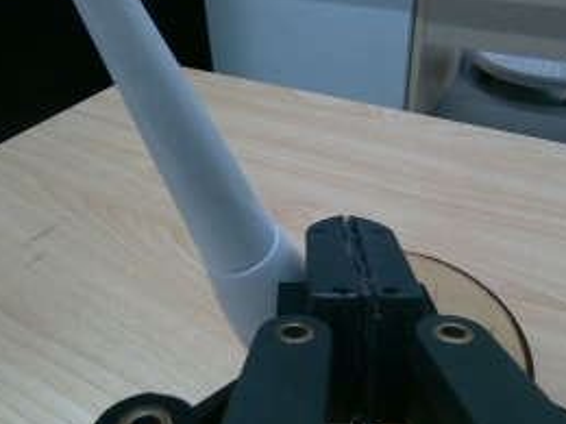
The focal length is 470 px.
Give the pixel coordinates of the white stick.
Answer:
(173,138)

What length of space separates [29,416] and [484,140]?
0.376m

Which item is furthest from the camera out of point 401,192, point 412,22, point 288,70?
point 288,70

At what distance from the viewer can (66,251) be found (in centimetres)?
32.6

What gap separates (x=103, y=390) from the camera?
0.239 metres

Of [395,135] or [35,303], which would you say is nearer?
[35,303]

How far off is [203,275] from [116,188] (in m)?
0.129

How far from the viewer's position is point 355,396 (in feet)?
0.269

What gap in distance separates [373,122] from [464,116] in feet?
4.130

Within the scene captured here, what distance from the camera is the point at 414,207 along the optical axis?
334 mm

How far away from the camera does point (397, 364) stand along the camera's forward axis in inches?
3.18

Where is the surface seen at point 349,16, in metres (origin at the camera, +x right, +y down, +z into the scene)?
(0.187, -0.545, 1.323)

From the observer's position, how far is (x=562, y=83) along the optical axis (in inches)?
60.45

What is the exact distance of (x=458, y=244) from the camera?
0.302 m

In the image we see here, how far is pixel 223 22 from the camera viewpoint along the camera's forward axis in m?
1.515

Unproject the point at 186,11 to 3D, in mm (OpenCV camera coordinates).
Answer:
(-282, -588, 1420)

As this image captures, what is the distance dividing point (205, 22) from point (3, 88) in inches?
25.83

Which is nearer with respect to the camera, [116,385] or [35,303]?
[116,385]
